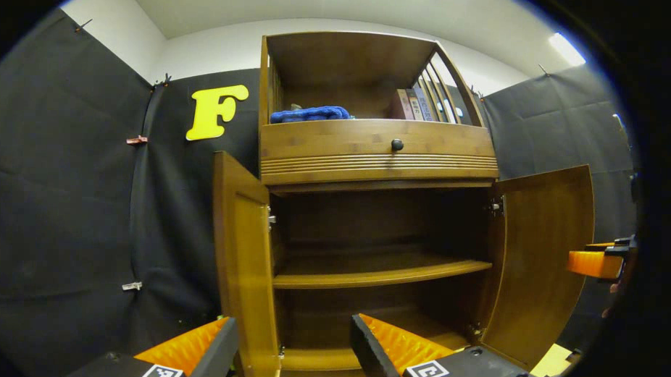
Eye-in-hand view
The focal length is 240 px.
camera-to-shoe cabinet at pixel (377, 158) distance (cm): 46.5
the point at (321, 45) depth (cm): 63.0
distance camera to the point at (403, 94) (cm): 75.2
